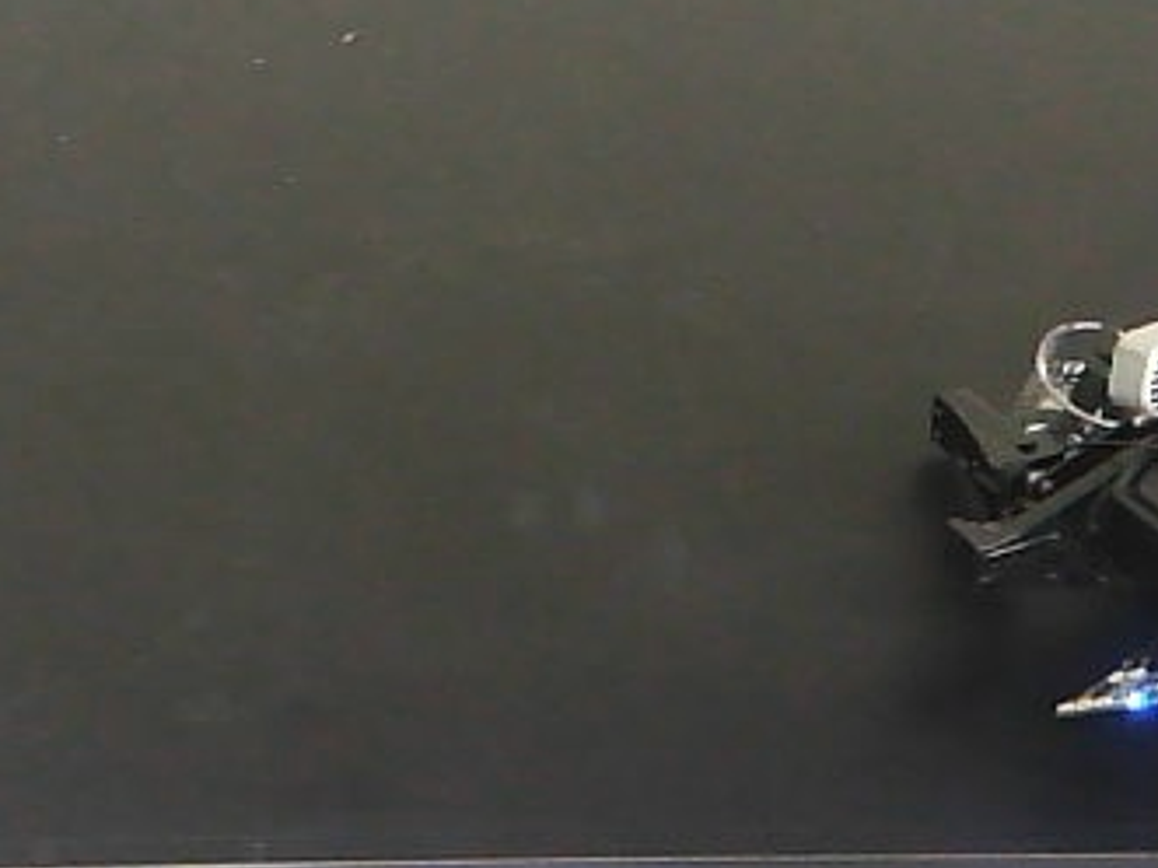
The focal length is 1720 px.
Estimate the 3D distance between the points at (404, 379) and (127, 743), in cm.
19.3
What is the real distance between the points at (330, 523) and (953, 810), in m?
0.246
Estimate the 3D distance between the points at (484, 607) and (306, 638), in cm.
6.6
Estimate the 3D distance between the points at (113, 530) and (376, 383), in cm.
12.5
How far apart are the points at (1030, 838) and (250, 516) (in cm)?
30.1
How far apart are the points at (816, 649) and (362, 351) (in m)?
0.228
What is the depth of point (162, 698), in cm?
60.1
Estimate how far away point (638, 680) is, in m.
0.607
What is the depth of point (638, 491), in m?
0.656
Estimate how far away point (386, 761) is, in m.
0.585
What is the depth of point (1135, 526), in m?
0.582
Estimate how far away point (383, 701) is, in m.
0.600
